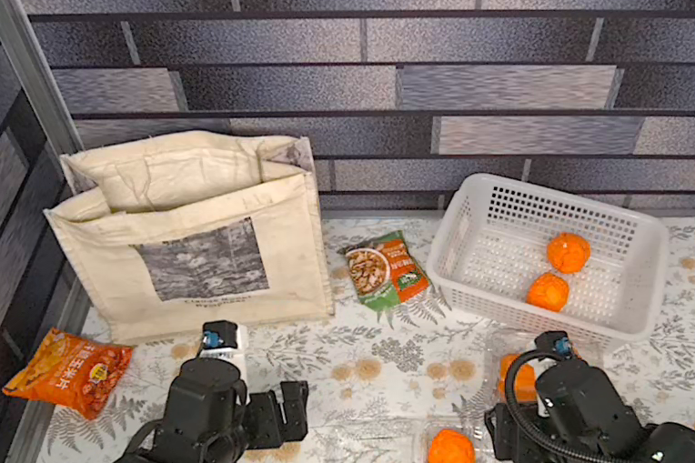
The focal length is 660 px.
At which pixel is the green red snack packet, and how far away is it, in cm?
(391, 282), 112.6 cm
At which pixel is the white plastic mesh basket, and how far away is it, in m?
(617, 296), 1.115 m
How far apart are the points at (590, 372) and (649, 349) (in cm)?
49.0
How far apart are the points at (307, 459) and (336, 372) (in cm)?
14.6
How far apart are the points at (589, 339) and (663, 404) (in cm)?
14.5
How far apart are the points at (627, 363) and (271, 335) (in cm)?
56.8
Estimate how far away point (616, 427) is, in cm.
61.7
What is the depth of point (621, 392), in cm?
100.2
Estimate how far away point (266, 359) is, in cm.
104.0
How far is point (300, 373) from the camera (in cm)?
102.6
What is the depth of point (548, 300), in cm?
104.9
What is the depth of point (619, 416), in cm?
62.1
